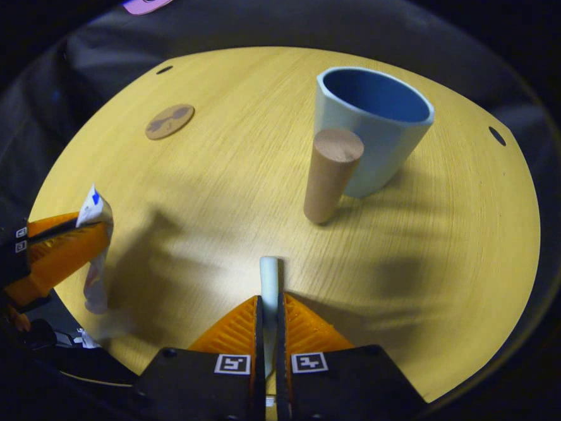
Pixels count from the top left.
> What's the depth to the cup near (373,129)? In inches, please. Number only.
3.5
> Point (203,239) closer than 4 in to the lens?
No
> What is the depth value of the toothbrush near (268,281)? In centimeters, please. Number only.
13.6
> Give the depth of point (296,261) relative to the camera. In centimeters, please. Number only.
15.3
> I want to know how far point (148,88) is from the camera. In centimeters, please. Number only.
32.0
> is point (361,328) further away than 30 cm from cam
No
